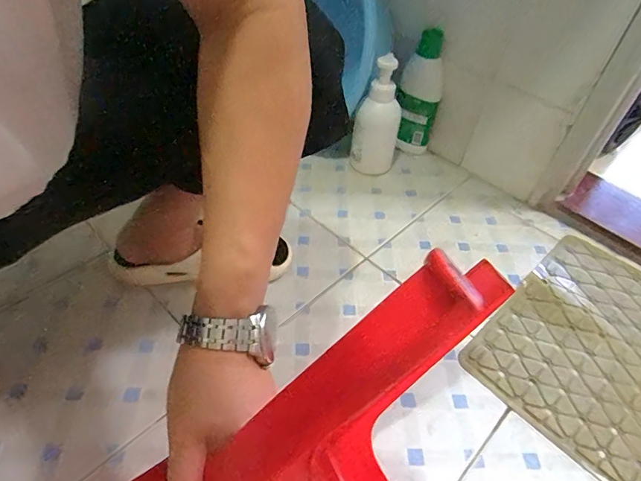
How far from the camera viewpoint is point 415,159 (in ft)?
3.103

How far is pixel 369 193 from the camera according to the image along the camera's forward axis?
0.887 m

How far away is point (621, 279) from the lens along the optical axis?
2.403ft

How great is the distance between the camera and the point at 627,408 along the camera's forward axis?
582mm

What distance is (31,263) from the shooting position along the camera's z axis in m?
0.673

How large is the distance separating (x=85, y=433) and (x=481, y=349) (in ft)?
1.748

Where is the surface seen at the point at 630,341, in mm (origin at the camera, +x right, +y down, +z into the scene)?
(463, 150, 650)

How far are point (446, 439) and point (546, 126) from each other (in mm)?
577

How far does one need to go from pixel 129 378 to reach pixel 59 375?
90mm

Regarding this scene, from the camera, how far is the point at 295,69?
0.944 ft

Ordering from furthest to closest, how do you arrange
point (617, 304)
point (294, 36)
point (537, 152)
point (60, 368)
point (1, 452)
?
1. point (537, 152)
2. point (617, 304)
3. point (60, 368)
4. point (1, 452)
5. point (294, 36)

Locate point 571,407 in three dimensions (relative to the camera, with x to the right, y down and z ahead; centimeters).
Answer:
(33.3, 22.1, 57.8)

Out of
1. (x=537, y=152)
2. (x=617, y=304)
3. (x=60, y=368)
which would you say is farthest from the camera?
(x=537, y=152)

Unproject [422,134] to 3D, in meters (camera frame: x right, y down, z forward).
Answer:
(0.217, -0.226, 0.926)

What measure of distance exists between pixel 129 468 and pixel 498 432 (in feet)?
1.488

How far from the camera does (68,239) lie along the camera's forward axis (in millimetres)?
713

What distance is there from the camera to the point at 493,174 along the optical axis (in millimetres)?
901

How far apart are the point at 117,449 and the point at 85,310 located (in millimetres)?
221

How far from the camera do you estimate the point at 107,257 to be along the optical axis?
708 mm

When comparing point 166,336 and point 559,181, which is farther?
point 559,181

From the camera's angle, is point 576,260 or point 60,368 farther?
point 576,260

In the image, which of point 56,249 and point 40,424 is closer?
point 40,424

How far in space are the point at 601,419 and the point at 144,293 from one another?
665 mm
